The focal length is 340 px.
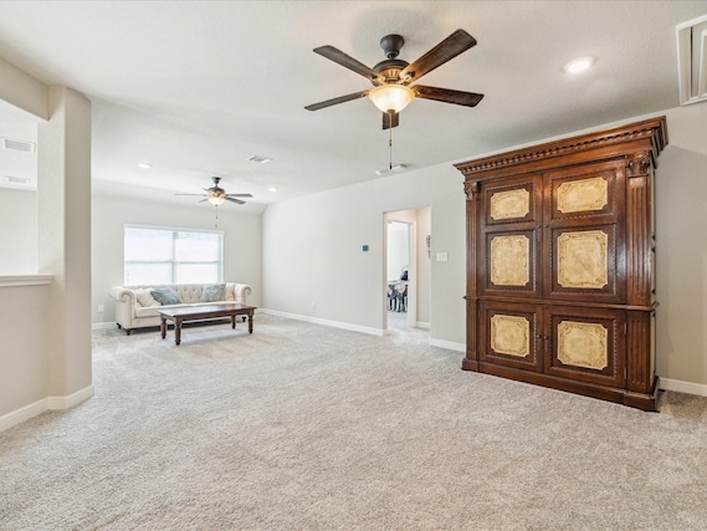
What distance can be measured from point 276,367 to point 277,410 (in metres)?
1.21

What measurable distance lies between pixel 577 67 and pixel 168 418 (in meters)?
4.11

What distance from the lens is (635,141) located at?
115 inches

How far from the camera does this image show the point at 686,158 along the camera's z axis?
10.7 feet

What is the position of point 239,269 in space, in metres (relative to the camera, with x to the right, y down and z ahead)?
(-2.79, 0.09, 8.19)

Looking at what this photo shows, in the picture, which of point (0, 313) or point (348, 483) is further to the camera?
point (0, 313)

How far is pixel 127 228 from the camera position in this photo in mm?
6551

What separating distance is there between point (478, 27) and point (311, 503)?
2.89 meters

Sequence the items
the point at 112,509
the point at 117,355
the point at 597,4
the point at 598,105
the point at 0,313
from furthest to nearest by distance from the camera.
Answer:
the point at 117,355 > the point at 598,105 > the point at 0,313 > the point at 597,4 > the point at 112,509

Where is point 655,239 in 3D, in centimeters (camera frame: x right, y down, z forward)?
(290, -25, 339)

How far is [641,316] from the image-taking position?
290 centimetres

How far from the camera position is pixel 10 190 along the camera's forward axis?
572 cm

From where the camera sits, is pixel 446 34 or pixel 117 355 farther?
pixel 117 355

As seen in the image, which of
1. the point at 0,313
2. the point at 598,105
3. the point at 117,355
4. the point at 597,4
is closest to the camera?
the point at 597,4

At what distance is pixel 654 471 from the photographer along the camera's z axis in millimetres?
2017

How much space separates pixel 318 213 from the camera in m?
7.02

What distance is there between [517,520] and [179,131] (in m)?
4.39

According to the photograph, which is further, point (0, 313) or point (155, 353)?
point (155, 353)

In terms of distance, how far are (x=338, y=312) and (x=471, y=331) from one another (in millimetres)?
3105

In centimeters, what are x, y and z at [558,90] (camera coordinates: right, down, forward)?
(173, -149, 296)

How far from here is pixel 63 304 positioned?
2.74 metres

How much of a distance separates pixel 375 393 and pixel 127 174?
5291 mm

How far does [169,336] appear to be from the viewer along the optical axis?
5.63 m
